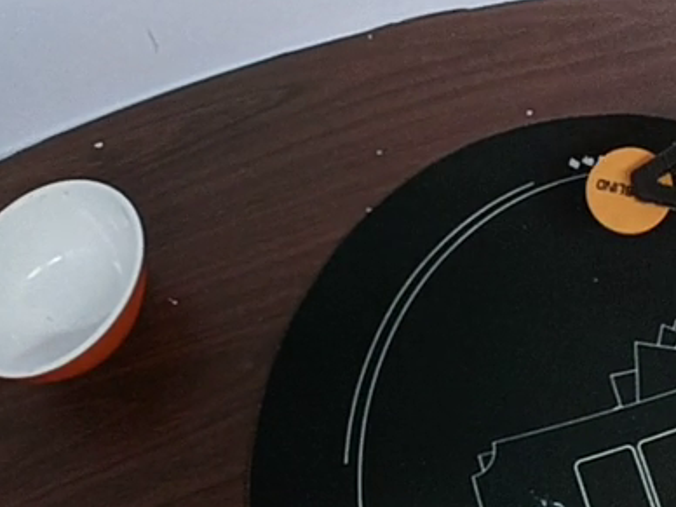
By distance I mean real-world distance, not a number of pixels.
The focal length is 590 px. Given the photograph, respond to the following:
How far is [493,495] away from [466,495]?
0.043 feet

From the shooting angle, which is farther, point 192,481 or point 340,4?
point 340,4

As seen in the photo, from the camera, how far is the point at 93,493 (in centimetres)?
26.6

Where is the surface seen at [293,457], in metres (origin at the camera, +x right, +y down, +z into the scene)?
(-0.022, 0.096, 0.267)

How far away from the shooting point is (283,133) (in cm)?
39.2

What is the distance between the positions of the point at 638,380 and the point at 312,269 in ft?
0.614

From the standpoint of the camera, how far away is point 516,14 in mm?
457

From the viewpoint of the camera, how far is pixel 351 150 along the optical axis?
14.81 inches

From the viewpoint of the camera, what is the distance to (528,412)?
0.268 metres

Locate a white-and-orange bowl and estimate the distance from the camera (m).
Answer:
[49, 277], 0.315 m

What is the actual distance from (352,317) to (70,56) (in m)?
0.292

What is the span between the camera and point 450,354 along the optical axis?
0.948 ft

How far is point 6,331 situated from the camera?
11.48 inches

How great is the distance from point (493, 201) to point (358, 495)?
188 mm

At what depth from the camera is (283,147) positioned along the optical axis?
1.262 ft

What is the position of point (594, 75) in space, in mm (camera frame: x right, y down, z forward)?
(193, -139, 404)

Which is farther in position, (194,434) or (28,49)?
(28,49)

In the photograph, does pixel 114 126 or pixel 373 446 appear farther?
pixel 114 126
